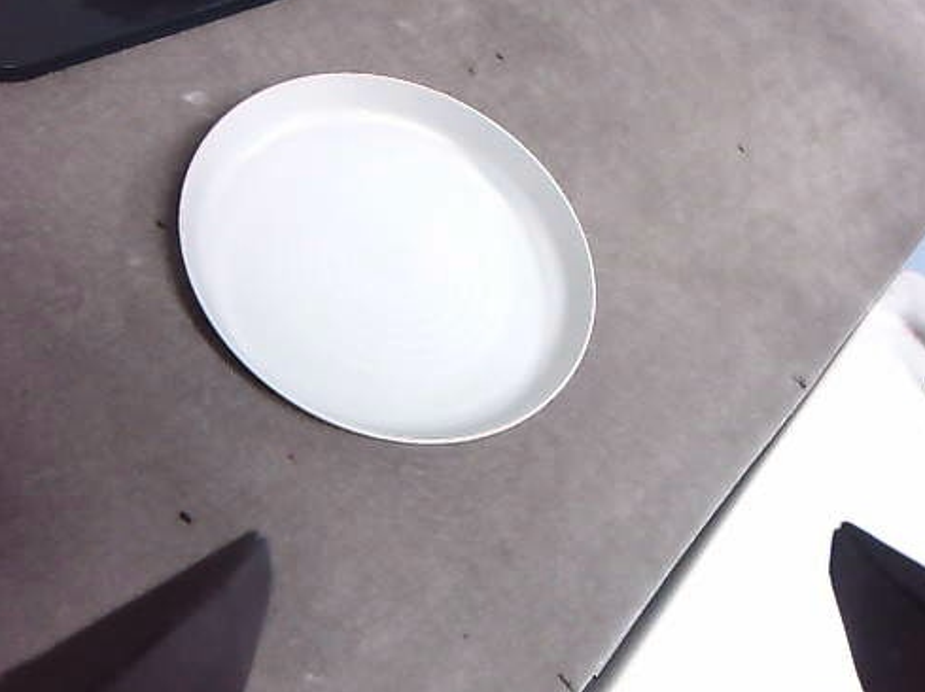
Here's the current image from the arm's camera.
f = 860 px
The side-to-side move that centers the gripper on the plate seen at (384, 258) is 3.1 in to the left.
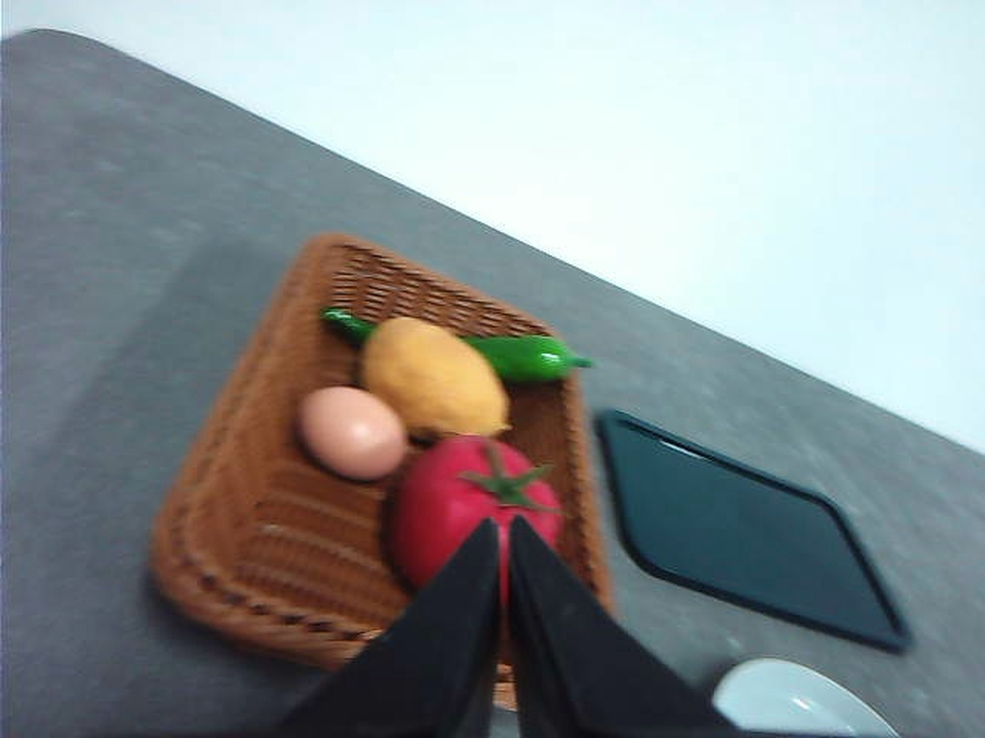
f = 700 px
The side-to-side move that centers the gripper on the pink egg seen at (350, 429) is 3.1 in to the left.
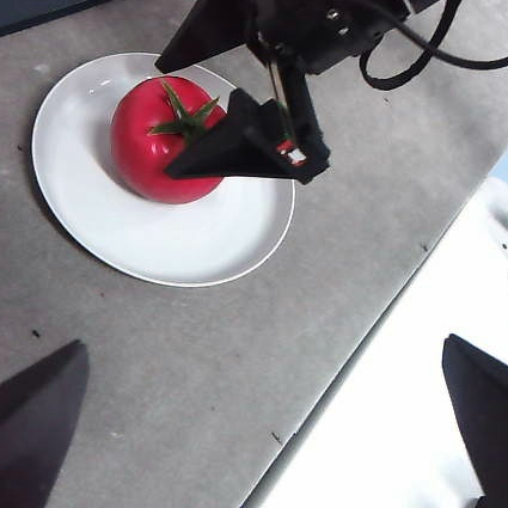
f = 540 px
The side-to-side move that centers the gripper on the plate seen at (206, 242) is 1.7 in to the left.
